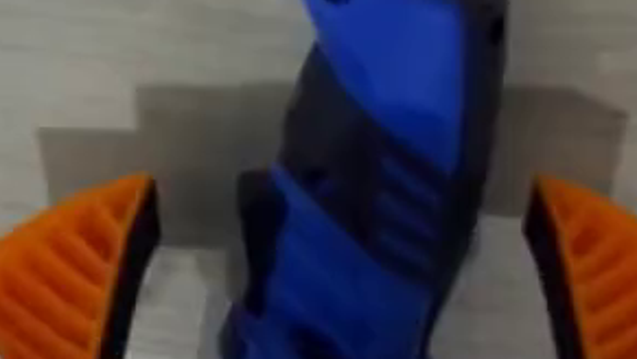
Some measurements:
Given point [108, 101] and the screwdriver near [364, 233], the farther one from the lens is point [108, 101].
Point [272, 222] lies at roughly 180 mm from the camera.
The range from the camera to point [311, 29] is 194 mm.
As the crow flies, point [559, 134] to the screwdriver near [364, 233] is 65 mm.
